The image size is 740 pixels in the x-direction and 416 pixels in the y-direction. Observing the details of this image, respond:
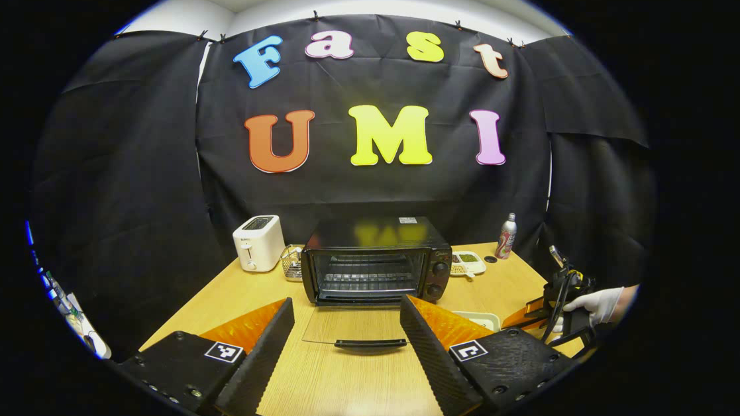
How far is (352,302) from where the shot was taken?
1.451ft

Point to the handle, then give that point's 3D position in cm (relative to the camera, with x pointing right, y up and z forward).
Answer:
(370,344), at (0.8, -28.9, 32.0)

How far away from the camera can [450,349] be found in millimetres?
69

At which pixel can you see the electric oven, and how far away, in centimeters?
(373, 265), 57.6 centimeters

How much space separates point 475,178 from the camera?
2.655 ft

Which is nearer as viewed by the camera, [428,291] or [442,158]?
[428,291]

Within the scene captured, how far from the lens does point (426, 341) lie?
0.287ft

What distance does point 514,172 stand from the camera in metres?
0.80

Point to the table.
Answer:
(352,387)

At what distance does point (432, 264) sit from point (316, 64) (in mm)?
945

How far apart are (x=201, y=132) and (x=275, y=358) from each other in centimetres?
100.0

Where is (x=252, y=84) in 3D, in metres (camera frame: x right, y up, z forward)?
(-0.498, 0.628, 0.671)

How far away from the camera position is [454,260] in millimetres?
624

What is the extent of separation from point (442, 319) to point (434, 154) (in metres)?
0.79

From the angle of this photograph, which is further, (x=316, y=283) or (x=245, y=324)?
(x=316, y=283)

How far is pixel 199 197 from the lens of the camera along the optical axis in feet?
2.25

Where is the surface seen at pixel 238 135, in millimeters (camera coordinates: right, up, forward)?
(-544, 354, 715)

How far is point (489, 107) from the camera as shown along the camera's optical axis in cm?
73.7

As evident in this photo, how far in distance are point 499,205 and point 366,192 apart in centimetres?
60.7
